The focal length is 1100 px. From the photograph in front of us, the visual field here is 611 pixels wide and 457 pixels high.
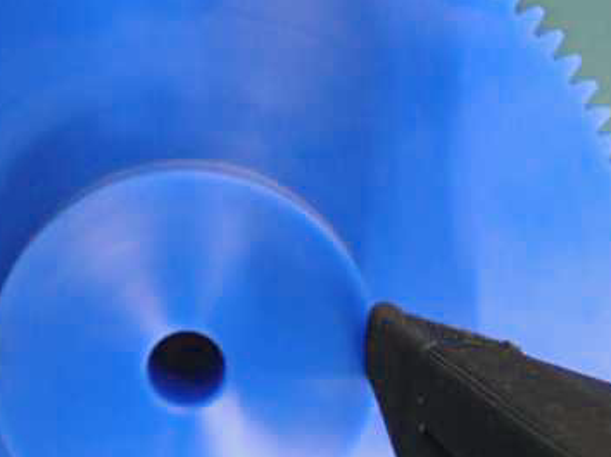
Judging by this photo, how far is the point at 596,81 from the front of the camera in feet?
0.62

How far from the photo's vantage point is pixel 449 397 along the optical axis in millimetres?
127

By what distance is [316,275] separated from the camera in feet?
0.57

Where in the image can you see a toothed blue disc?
(183,56)

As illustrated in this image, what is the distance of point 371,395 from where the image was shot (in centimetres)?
17.8

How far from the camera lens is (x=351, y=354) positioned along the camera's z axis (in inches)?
6.91

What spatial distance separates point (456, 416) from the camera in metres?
0.12

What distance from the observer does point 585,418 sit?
11.0 centimetres

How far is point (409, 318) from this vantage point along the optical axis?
0.15 meters
